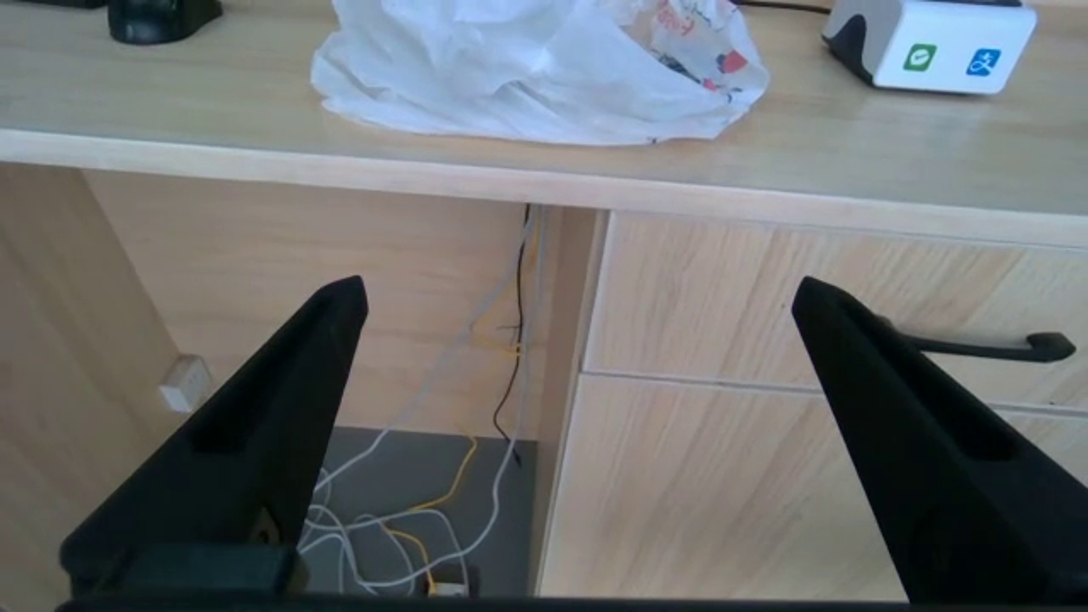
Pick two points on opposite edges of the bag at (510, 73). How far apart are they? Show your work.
True size ≈ 27.6 cm
Opposite edges: (311, 73), (767, 73)
Apparent size = 767 - 311 = 456 px
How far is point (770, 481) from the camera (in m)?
0.48
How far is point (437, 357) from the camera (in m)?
1.12
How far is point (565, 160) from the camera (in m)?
0.30
